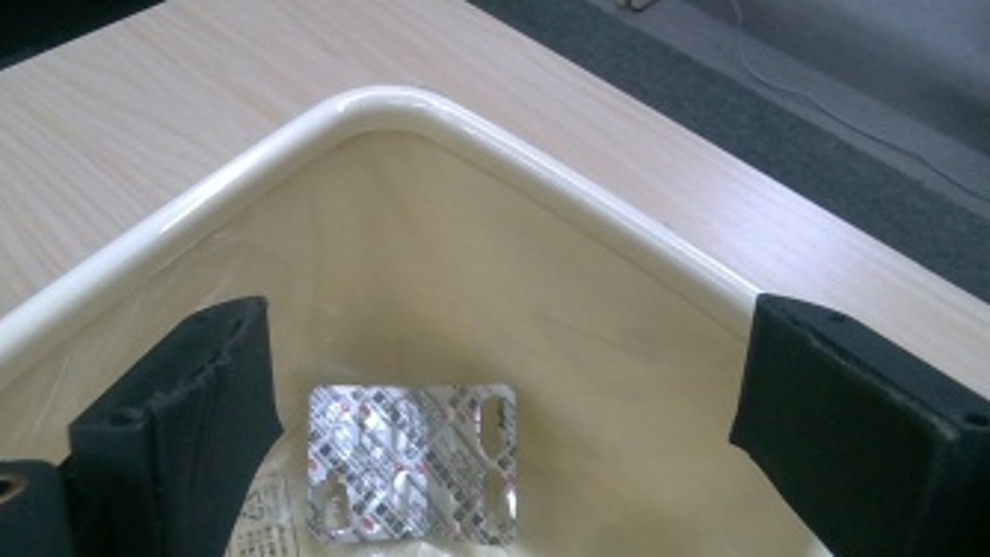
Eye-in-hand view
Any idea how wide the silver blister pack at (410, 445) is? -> 75 mm.
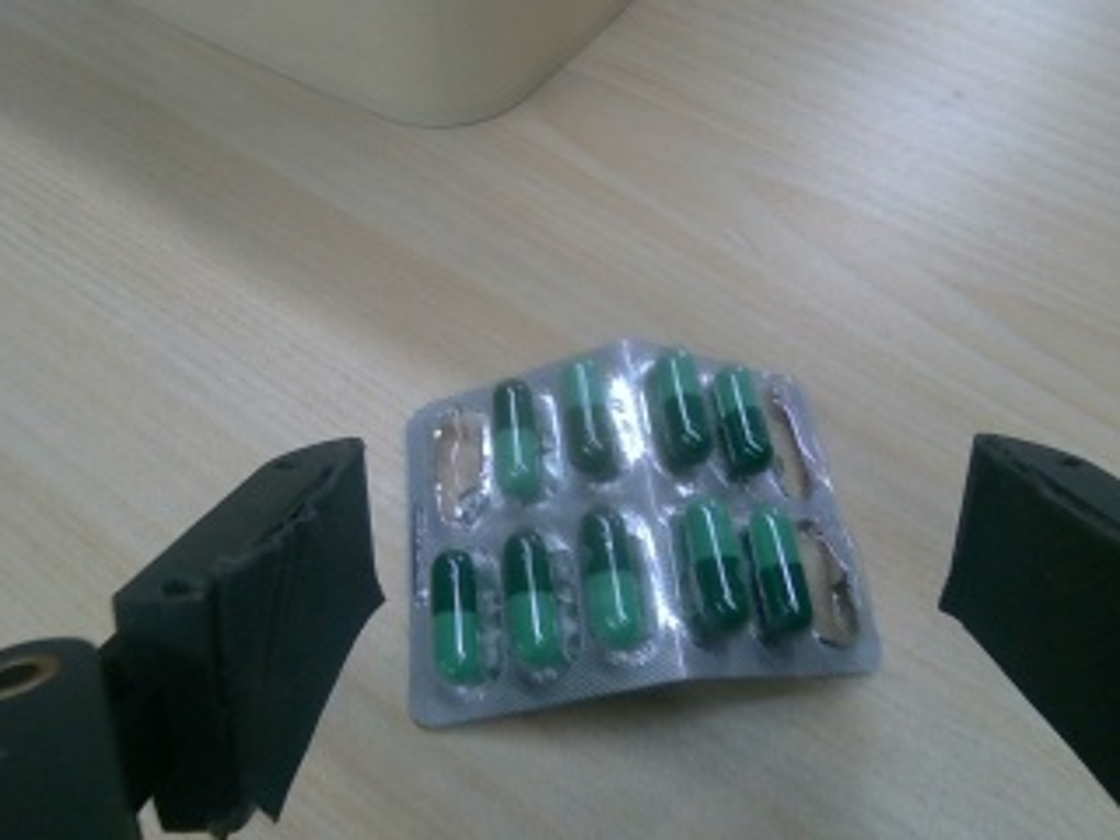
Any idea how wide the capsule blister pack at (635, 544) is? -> 75 mm.
